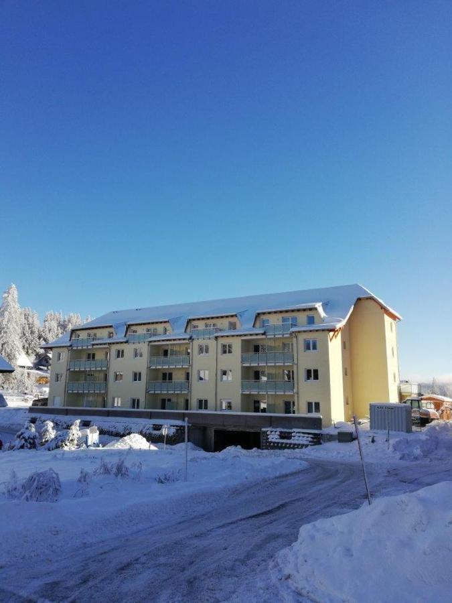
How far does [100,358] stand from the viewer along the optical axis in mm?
52594

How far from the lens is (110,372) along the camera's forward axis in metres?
49.2

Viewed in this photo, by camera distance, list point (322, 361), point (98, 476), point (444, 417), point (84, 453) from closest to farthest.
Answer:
point (98, 476) → point (84, 453) → point (322, 361) → point (444, 417)

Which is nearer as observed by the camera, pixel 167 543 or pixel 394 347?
pixel 167 543

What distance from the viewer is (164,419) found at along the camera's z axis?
41000 millimetres

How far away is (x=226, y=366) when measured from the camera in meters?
42.1

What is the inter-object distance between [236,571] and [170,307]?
4871 centimetres

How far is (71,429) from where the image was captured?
28031 mm

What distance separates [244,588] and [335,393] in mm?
32188

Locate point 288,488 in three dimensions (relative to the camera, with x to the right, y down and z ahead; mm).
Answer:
(2198, 6512, 15266)

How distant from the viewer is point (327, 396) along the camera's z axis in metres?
36.2

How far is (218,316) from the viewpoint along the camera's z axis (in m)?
44.6

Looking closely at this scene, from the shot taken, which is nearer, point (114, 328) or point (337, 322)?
point (337, 322)

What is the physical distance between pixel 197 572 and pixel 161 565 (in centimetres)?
70

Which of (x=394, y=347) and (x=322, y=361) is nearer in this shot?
(x=322, y=361)

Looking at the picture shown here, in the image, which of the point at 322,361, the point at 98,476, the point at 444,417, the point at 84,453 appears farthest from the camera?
the point at 444,417

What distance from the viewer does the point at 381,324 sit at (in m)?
42.8

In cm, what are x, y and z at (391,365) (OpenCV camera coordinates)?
(1656, 640, 4378)

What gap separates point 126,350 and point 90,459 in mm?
30120

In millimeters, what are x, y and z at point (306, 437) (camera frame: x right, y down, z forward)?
(6002, 10128, 32656)

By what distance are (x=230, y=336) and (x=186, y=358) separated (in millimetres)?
5787

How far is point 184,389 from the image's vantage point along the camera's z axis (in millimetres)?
44062

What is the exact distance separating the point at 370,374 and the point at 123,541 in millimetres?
37513
